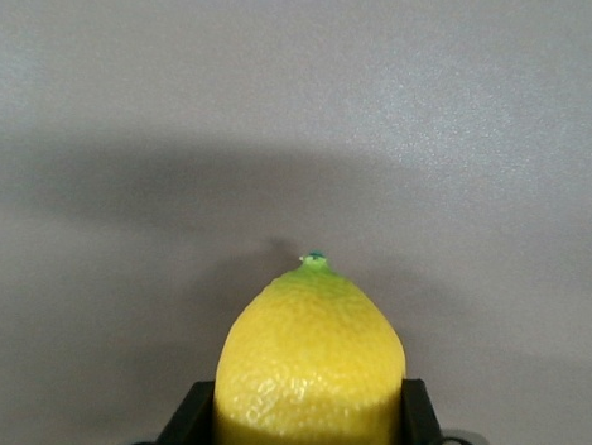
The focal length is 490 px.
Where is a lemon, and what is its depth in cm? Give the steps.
Pixel: (311, 365)
Edges: (215, 387), (399, 387)
Size in the image = 399 - 215 = 184 px
Real size: about 5.4 cm
Depth = focal length * real size / size in the image = 490 * 5.4 / 184 = 14.4 cm
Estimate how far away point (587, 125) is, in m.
0.183
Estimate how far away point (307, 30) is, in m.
0.176
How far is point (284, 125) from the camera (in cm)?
18.1
